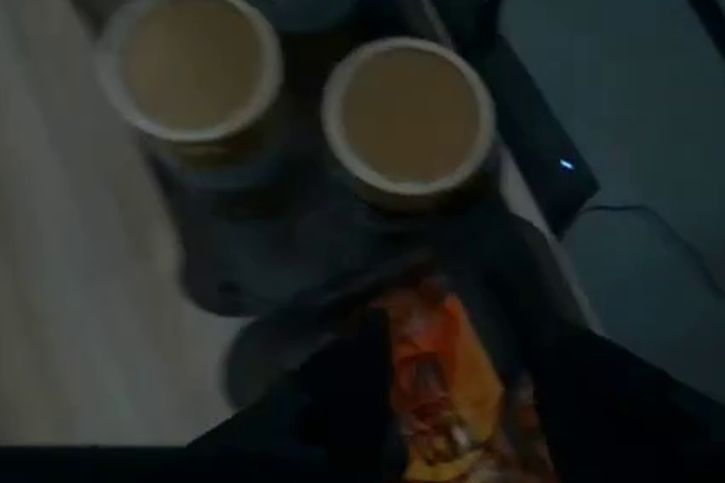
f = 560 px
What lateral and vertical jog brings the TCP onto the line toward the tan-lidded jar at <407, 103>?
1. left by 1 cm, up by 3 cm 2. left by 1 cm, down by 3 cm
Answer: 1. left by 1 cm, up by 3 cm
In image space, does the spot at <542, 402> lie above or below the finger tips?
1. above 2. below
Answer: 2. below
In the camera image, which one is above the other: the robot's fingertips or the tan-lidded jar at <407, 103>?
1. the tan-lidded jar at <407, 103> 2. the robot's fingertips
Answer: 1. the tan-lidded jar at <407, 103>
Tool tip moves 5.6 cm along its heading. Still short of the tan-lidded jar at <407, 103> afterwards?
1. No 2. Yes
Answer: 2. Yes
